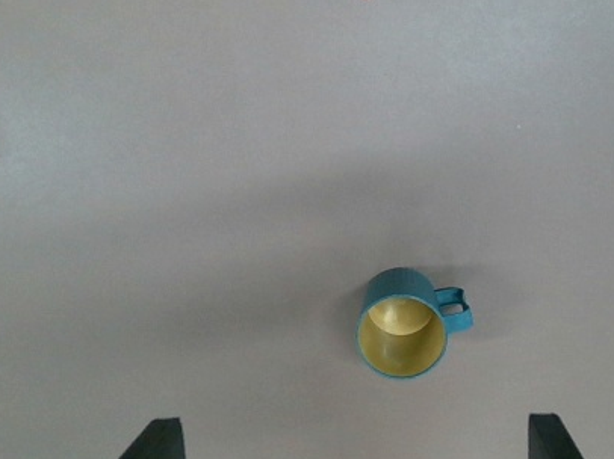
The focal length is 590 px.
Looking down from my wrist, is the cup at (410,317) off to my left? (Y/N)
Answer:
N
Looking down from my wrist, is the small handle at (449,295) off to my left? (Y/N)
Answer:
N
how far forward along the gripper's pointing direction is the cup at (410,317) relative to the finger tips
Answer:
43.5 centimeters
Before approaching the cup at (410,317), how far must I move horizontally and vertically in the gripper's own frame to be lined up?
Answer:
right 3.1 centimeters, down 9.9 centimeters
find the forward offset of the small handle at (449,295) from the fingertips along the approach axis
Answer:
40.8 centimeters
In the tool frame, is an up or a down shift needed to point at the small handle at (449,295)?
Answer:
down
